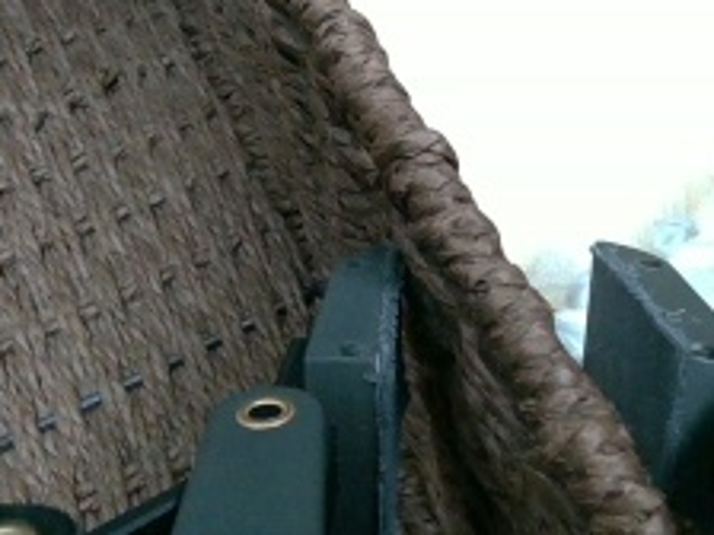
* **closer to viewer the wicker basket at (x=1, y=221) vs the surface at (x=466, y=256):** the surface at (x=466, y=256)
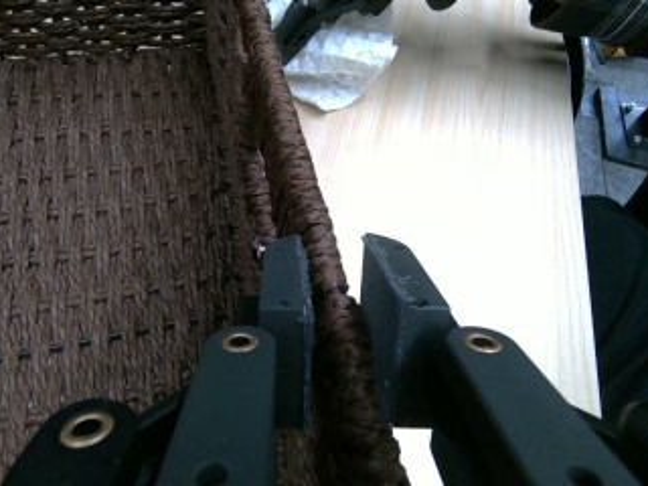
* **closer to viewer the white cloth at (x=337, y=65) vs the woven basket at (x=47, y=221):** the woven basket
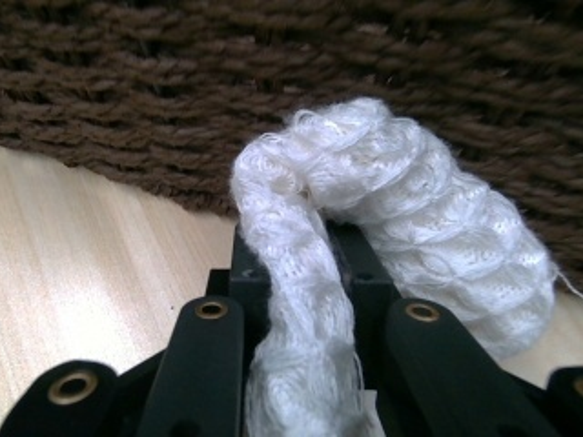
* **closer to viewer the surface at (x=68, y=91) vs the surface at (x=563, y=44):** the surface at (x=563, y=44)
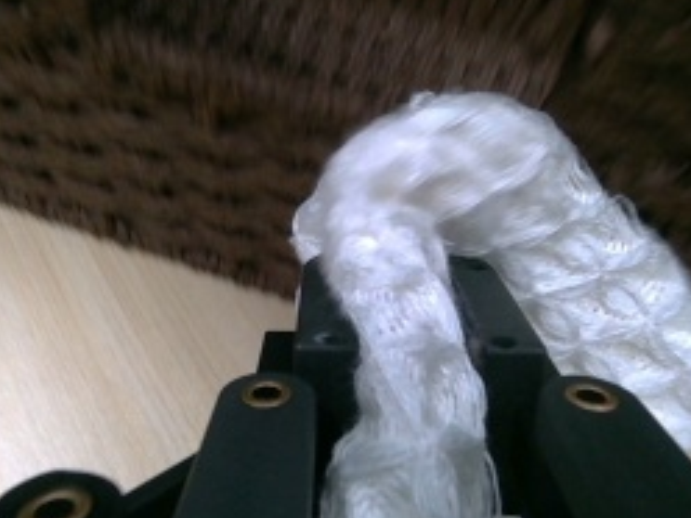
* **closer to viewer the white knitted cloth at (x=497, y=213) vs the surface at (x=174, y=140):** the white knitted cloth at (x=497, y=213)
